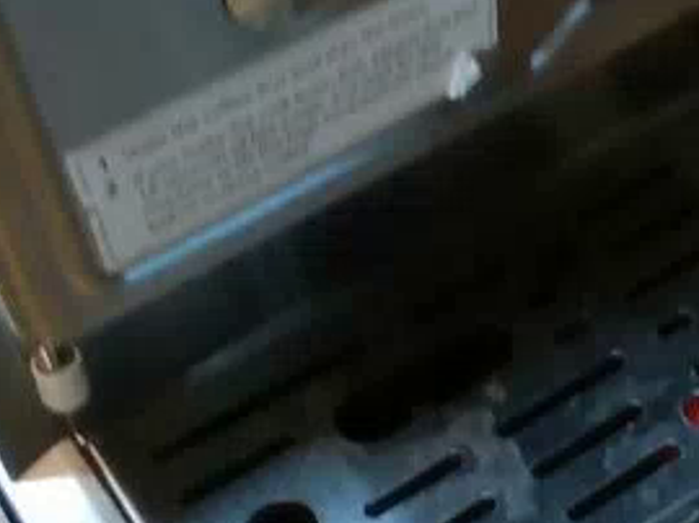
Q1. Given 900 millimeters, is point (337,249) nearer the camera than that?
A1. yes

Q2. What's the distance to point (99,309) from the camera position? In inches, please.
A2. It's about 9.2 inches away.

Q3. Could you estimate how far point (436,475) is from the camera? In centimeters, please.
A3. Approximately 41.3 centimeters.

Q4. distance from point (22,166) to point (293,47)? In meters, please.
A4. They're about 0.040 meters apart.

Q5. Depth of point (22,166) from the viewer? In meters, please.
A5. The depth is 0.207 meters.

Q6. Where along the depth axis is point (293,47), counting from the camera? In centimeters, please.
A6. It's 21.7 centimeters away.

